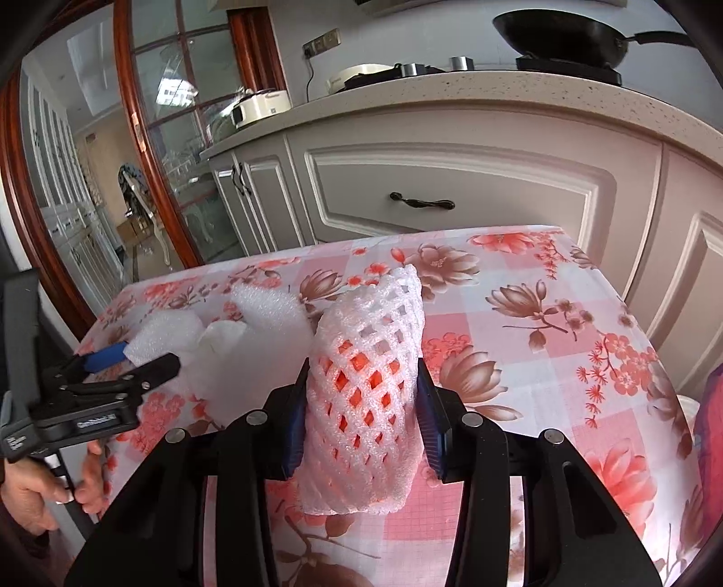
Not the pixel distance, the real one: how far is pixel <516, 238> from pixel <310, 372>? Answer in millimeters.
292 millimeters

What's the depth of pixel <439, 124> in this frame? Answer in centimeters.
33.2 centimeters

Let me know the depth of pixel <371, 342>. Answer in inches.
4.0 inches

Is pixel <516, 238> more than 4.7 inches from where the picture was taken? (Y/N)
Y

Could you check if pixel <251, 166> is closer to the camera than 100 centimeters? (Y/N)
Y

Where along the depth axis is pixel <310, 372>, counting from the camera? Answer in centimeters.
10.1 centimeters

